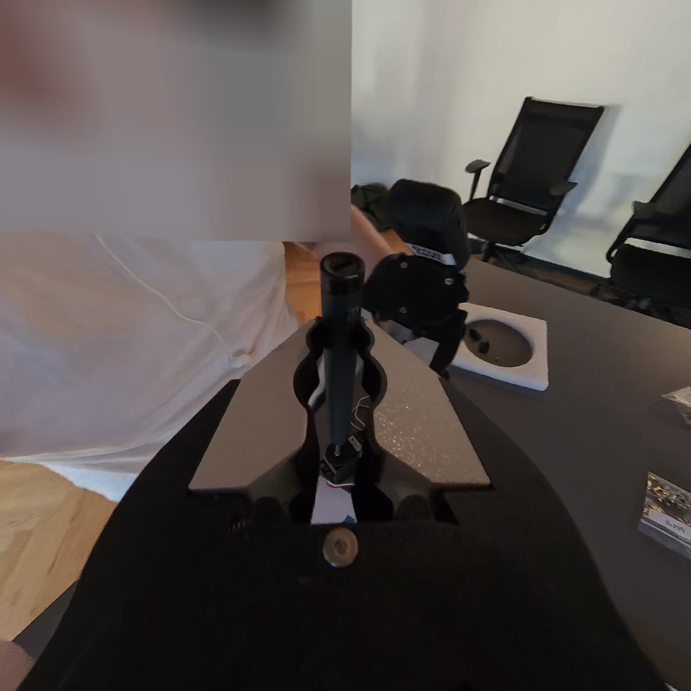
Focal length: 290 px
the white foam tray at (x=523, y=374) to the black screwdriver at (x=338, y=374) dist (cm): 28.8
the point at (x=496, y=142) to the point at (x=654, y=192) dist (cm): 96.9
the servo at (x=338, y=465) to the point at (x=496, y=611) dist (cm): 22.0
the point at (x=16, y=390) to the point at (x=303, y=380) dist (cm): 22.6
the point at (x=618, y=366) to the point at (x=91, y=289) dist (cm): 55.0
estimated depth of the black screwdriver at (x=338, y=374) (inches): 5.9
